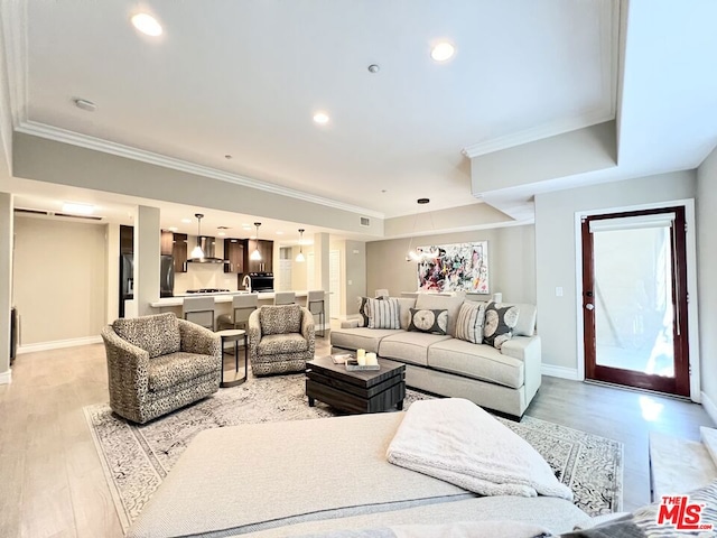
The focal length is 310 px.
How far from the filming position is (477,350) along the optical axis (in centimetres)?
316

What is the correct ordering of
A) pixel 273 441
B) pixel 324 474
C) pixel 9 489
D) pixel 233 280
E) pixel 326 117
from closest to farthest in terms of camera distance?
pixel 324 474, pixel 273 441, pixel 9 489, pixel 326 117, pixel 233 280

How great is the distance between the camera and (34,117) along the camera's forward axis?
2959 mm

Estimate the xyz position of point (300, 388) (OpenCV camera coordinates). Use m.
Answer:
(-0.66, 1.38, 3.54)

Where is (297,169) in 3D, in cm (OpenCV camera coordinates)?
(-89, -144, 445)

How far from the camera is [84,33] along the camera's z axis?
6.42 feet

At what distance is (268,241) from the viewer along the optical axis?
9070mm

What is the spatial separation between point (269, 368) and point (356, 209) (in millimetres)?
4184

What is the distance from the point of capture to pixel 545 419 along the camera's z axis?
277cm

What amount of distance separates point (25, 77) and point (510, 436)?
4077 millimetres

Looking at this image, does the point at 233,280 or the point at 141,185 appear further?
the point at 233,280

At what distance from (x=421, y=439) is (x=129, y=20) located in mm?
2839

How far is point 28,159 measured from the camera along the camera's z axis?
3.12 metres

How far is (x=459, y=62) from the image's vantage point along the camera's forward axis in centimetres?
225

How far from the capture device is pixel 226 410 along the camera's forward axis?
296 cm

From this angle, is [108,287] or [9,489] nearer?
[9,489]

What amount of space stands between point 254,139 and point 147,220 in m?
2.20

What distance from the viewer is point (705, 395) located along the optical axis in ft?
9.74

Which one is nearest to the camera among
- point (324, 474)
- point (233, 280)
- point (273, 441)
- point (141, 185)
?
point (324, 474)

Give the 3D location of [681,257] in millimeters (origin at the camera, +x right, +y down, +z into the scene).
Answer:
(3448, -125, 3273)

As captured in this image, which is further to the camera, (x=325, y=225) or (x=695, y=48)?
(x=325, y=225)

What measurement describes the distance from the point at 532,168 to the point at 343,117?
2.21 m

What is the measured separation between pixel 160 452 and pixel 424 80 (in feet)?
11.4
